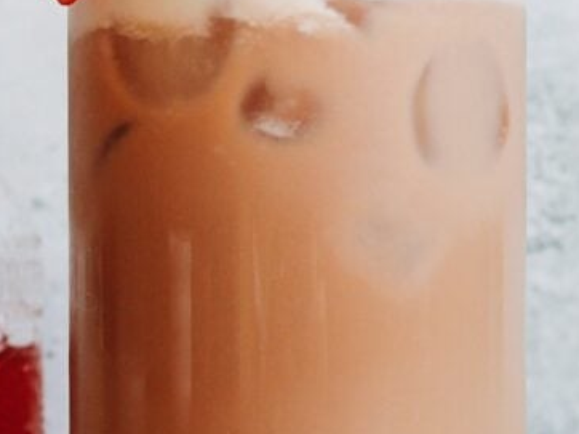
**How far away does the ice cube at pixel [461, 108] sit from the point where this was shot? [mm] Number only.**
432

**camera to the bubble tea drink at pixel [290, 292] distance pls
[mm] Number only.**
423

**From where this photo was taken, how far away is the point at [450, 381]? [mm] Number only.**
433

